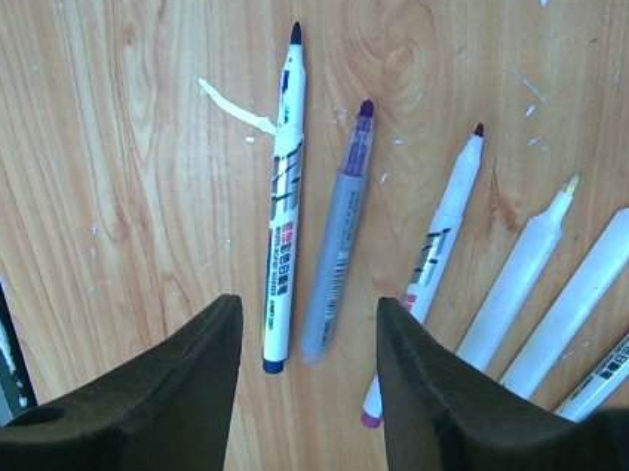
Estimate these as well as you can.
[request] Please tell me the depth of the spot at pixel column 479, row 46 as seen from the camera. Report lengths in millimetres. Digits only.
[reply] 187
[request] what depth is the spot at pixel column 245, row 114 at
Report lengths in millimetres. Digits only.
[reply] 205
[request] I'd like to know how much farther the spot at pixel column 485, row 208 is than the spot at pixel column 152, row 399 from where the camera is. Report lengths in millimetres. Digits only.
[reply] 125
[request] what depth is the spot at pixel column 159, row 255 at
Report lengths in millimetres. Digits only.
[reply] 231
